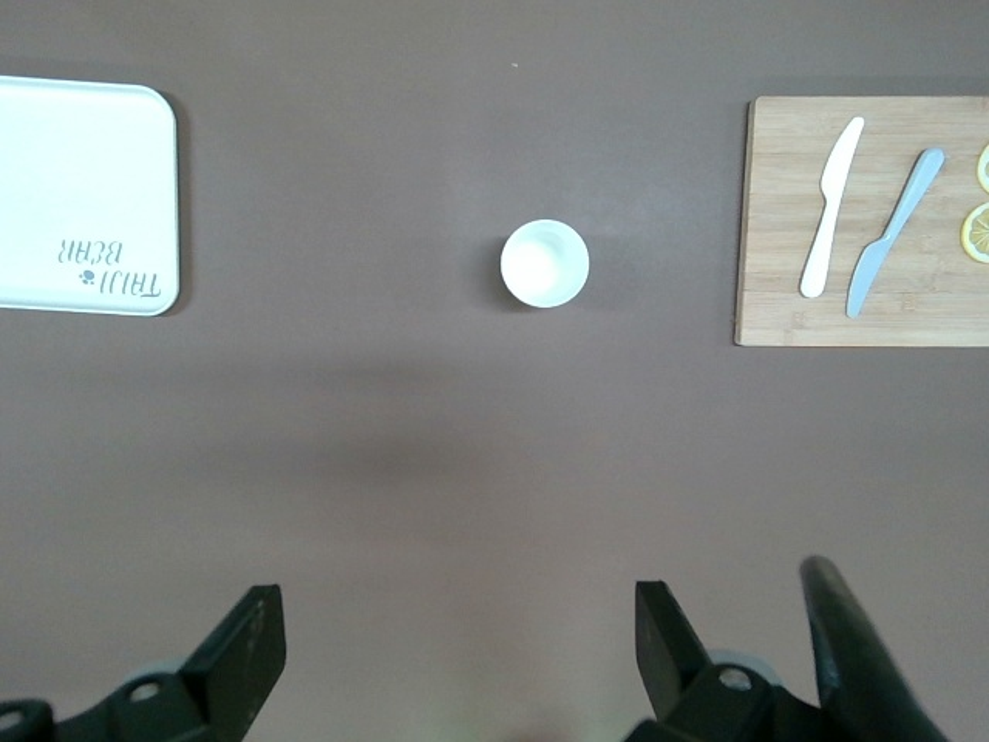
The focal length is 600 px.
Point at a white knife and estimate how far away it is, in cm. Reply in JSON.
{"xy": [839, 163], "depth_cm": 57.0}
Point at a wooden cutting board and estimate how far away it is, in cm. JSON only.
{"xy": [929, 297], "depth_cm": 59.1}
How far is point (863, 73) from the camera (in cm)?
57.2
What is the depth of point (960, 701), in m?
0.67
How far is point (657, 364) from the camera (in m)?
0.62
